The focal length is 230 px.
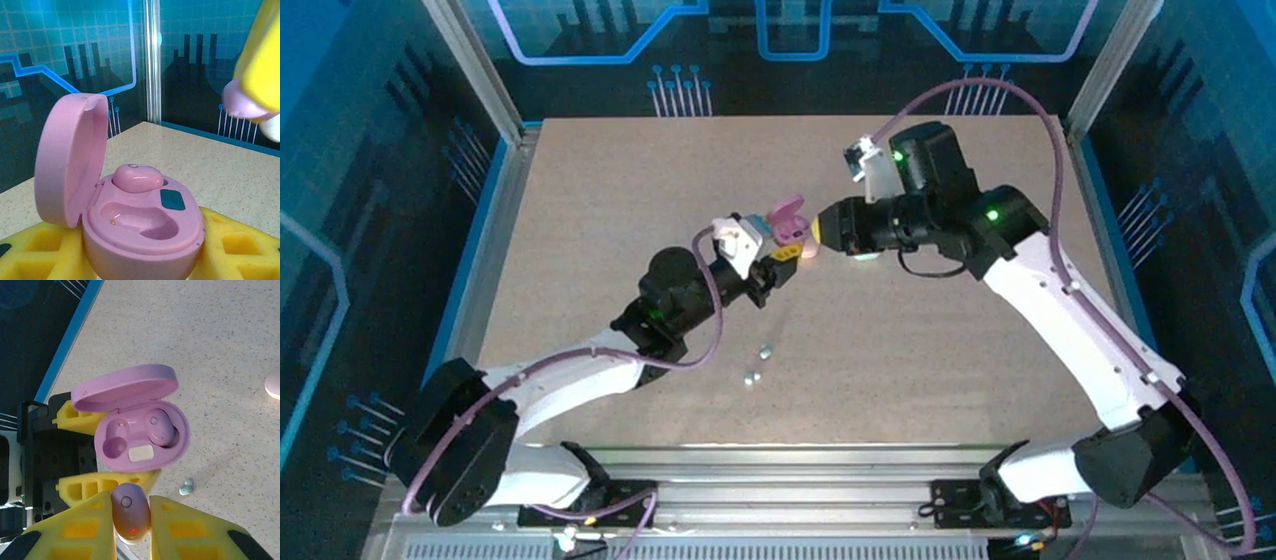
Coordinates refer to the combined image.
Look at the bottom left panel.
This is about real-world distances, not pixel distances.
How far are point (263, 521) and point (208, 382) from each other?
9.11 inches

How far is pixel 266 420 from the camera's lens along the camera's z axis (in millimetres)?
348

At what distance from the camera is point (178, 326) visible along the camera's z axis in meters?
0.480

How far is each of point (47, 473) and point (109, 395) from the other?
81 millimetres

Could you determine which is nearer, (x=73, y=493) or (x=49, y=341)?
(x=73, y=493)

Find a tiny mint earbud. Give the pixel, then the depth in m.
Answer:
(186, 486), 0.378 m

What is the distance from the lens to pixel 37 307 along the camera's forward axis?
0.640 meters

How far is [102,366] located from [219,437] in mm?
339

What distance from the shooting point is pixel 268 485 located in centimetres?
32.5

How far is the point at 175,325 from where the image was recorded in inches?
19.02

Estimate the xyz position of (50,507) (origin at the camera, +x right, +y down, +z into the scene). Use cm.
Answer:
(-5.7, 5.6, 14.2)

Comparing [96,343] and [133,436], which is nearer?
[133,436]

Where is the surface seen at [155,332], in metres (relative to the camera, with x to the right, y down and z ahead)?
(0.035, -0.194, 0.508)

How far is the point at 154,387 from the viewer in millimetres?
122

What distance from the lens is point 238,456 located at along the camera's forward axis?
14.01 inches

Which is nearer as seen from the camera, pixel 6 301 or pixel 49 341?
pixel 6 301

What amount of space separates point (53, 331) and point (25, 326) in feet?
0.282

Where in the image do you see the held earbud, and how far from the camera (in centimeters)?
(130,509), 8.2 centimeters

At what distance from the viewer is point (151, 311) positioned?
530 mm
